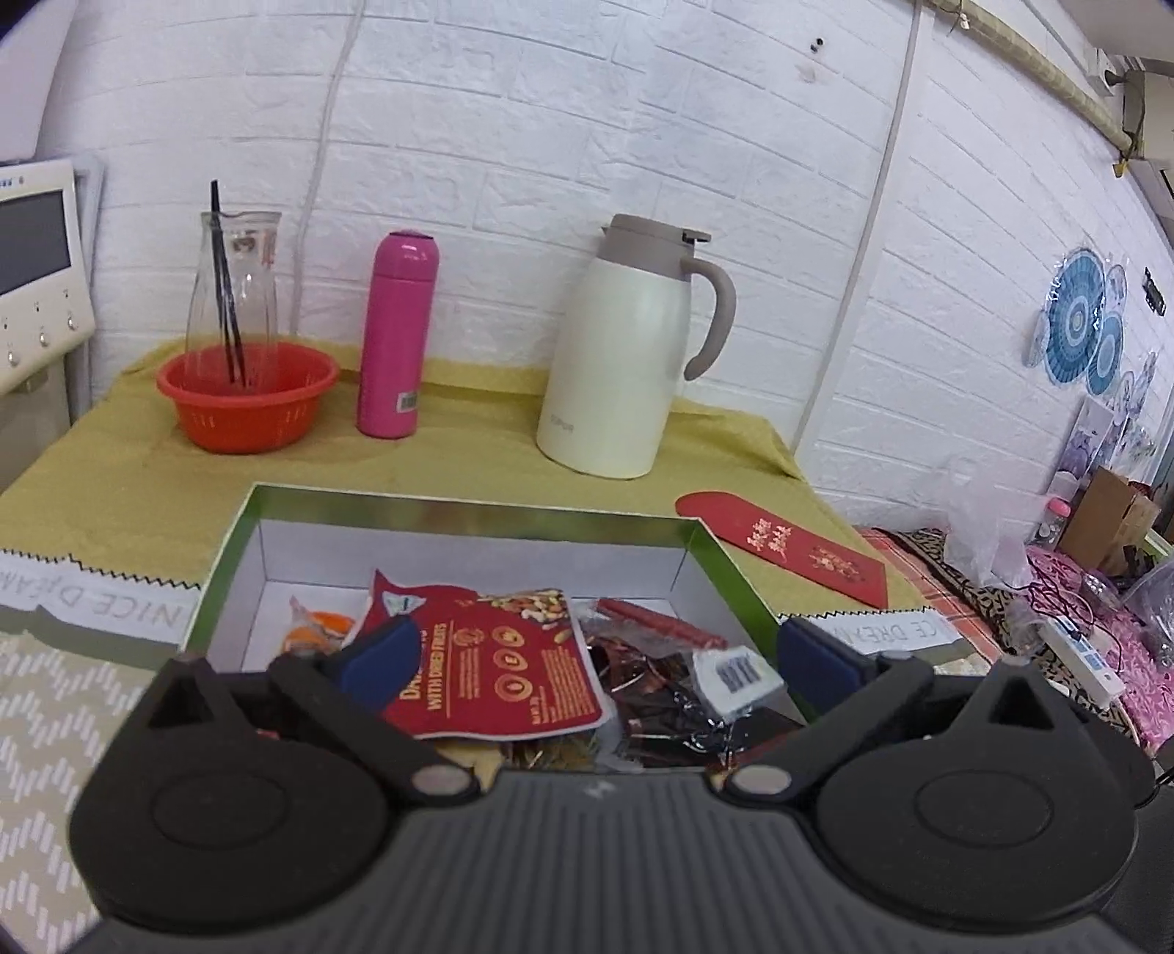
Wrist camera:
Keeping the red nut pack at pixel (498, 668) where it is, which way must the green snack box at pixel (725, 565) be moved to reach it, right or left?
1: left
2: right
1: left
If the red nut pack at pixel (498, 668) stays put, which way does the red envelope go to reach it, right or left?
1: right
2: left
2: left
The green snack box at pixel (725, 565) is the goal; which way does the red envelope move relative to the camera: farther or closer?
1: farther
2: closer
2: closer
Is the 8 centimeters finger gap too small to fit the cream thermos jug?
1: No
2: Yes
2: Yes
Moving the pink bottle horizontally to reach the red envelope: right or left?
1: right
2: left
1: right
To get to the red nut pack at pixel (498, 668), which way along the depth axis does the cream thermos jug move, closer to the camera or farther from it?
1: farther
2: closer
2: closer
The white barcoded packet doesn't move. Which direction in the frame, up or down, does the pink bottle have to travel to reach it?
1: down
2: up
1: down
